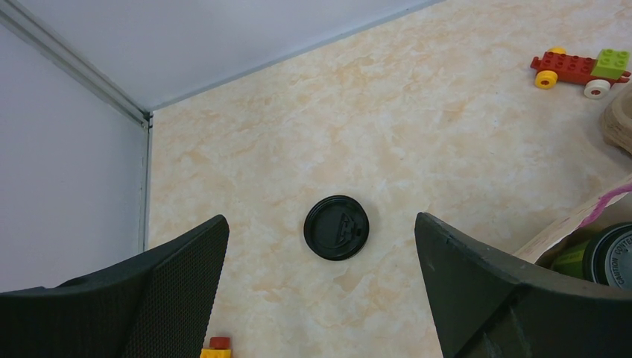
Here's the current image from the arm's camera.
Please tell me the depth of the point at <230, 339> as seen from the camera.
a) 0.318 metres
b) 0.224 metres
c) 0.452 metres
=> c
Is the point at <258, 58> nearer to the point the photo was taken from than the point at <281, 151>?
a) No
b) Yes
=> a
Give me the depth of the point at <98, 36>.
a) 0.403 metres
b) 0.577 metres
=> b
From the viewpoint of this shot, is the point at <398, 327> under 0.2 metres away?
a) Yes
b) No
=> b
Please compute the straight-line distance between the point at <373, 146> and the point at <243, 152>.
a) 0.238 metres
b) 0.502 metres
=> a
the camera and the point at <373, 146> more than 1 metre apart?
a) No
b) Yes
=> a
